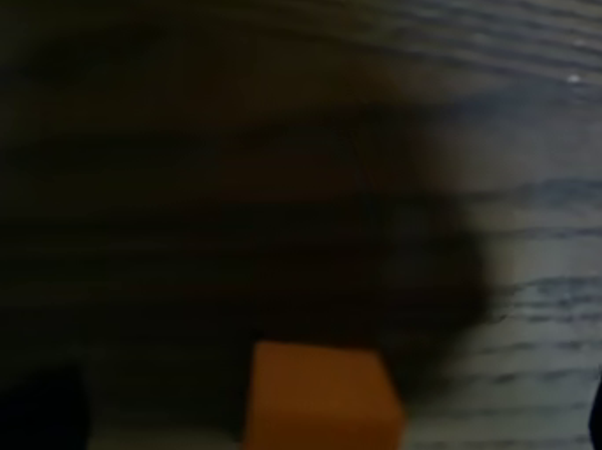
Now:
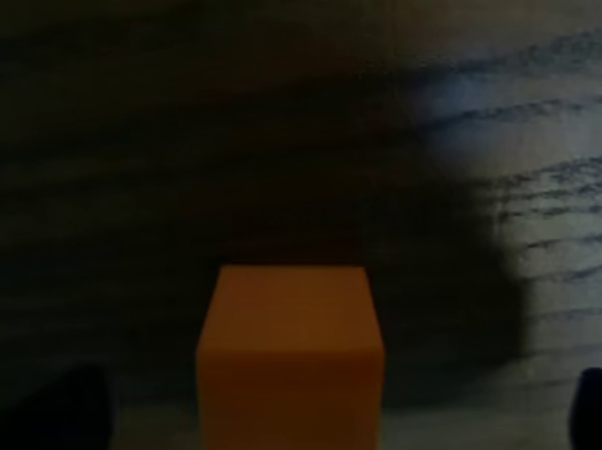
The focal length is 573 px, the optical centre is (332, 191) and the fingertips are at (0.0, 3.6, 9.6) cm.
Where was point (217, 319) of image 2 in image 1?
[263, 382]
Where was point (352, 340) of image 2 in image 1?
[376, 410]
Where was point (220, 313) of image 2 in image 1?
[265, 378]
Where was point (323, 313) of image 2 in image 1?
[350, 385]
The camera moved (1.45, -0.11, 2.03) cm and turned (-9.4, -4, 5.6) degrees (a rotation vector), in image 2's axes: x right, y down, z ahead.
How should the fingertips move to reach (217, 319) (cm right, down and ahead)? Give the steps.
Same point in image 1: (263, 382)
Lens distortion: small
With the camera's turn undone = (263, 382) rotated by (9.4, 4, -5.6) degrees = (319, 285)
Parallax in x = 319 - 217 = 102 px
Pixels from centre = 319 - 332 = -13 px
Depth = (focal length * move right - pixels from centre * move ahead) / parallax = (573 * 1.45 - (-13) * 2.03) / 102 = (830.85 - (-26.39)) / 102 = 857.24 / 102 = 8.4 cm
Right of the camera = (x - centre x) * depth / focal length = (217 - 332) * 8.4 / 573 = -1.7 cm
Down from the camera = (y - centre y) * depth / focal length = (319 - 191) * 8.4 / 573 = 1.9 cm
Offset = (right, down, depth) - fingertips = (-1.7, 1.9, 8.4) - (0.0, 3.6, 9.6) = (-1.7, -1.7, -1.2) cm
Would closing now pinch that exact spot? no
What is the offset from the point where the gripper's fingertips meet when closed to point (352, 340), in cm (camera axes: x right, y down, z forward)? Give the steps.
Same point in image 1: (376, 410)
Lens distortion: small
With the camera's turn undone = (376, 410) rotated by (9.4, 4, -5.6) degrees = (430, 302)
Parallax in x = 430 - 352 = 78 px
Pixels from centre = 430 - 332 = 98 px
Depth = (focal length * move right - pixels from centre * move ahead) / parallax = (573 * 1.45 - 98 * 2.03) / 78 = (830.85 - 198.94) / 78 = 631.91 / 78 = 8.1 cm
Right of the camera = (x - centre x) * depth / focal length = (352 - 332) * 8.1 / 573 = 0.3 cm
Down from the camera = (y - centre y) * depth / focal length = (340 - 191) * 8.1 / 573 = 2.1 cm
Offset = (right, down, depth) - fingertips = (0.3, 2.1, 8.1) - (0.0, 3.6, 9.6) = (0.3, -1.5, -1.5) cm
Would closing now pinch that exact spot? no
